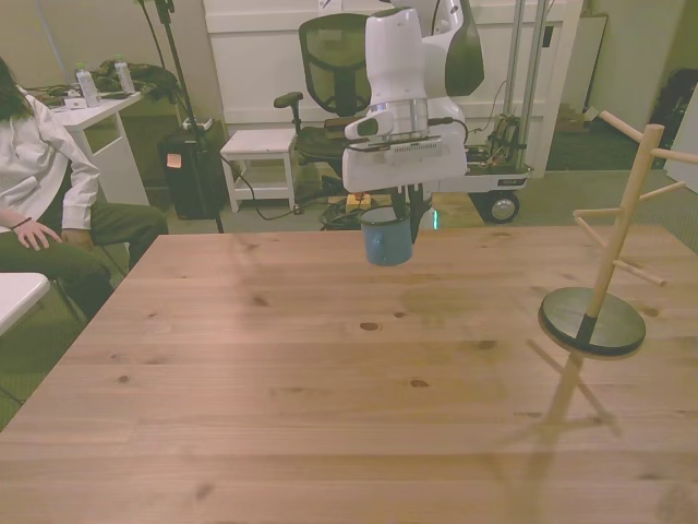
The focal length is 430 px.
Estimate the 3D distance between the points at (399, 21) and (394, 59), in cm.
5.0
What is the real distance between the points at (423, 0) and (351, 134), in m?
0.339
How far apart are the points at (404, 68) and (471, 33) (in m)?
0.146
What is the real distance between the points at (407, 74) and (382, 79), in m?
0.036
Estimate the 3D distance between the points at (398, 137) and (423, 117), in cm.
4.6
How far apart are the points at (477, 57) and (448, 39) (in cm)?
5.2
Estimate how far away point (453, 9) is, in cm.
71.0
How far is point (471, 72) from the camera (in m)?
0.664
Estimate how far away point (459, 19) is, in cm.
69.8
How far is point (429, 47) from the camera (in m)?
0.670
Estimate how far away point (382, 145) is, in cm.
65.3
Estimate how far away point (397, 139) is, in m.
0.651
